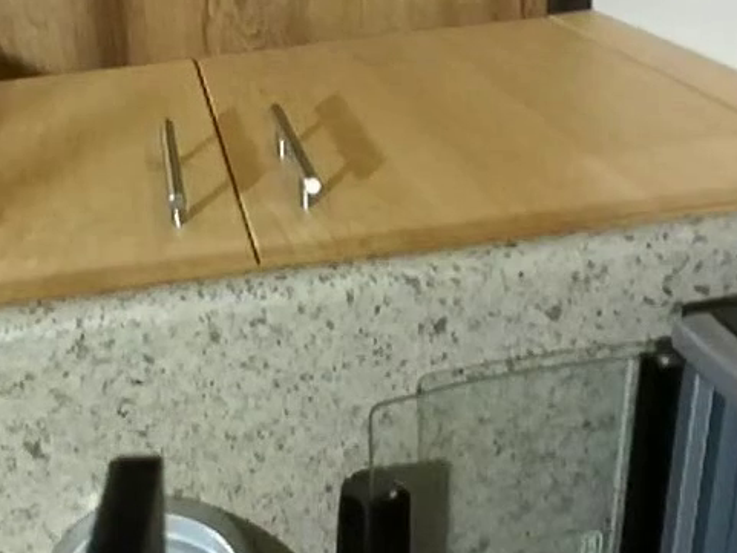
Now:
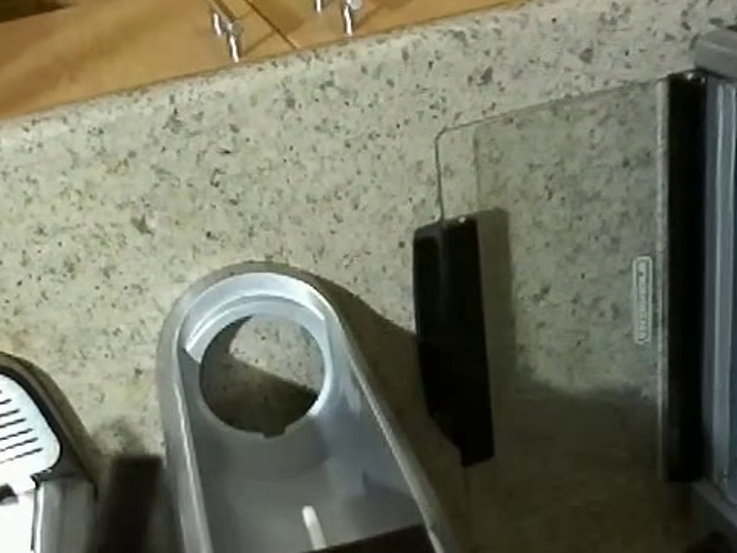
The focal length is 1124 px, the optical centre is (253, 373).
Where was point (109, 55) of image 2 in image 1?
[48, 182]
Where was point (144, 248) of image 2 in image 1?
[36, 473]
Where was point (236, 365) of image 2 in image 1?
out of view
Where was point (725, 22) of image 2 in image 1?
[712, 292]
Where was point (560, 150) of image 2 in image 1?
[514, 406]
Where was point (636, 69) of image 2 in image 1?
[608, 331]
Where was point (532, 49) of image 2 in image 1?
[493, 302]
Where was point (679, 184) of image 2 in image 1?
[642, 455]
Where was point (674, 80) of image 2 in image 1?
[648, 359]
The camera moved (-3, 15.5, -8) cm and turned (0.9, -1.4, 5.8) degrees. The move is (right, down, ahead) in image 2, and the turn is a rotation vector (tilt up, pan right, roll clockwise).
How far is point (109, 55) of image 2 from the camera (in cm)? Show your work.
Same point in image 1: (48, 182)
Lens distortion: small
Without the rotation = (48, 182) rotated by (-0.9, 1.4, -5.8) degrees = (59, 221)
Disparity in y = 221 - 55 = 166 px
Pixels from centre = 221 - 373 = -152 px
Depth = (focal length · move down - pixels from centre · move ahead) / disparity = (1124 · 15.5 - (-152) · (-8)) / 166 = (17422 - 1216) / 166 = 16206 / 166 = 97.6 cm
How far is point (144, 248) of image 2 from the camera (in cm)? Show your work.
Same point in image 1: (36, 473)
Lens distortion: small
Without the rotation = (36, 473) rotated by (-0.9, 1.4, -5.8) degrees = (76, 510)
Disparity in y = 510 - 248 = 262 px
Pixels from centre = 510 - 373 = 137 px
Depth = (focal length · move down - pixels from centre · move ahead) / disparity = (1124 · 15.5 - 137 · (-8)) / 262 = (17422 - (-1096)) / 262 = 18518 / 262 = 70.7 cm
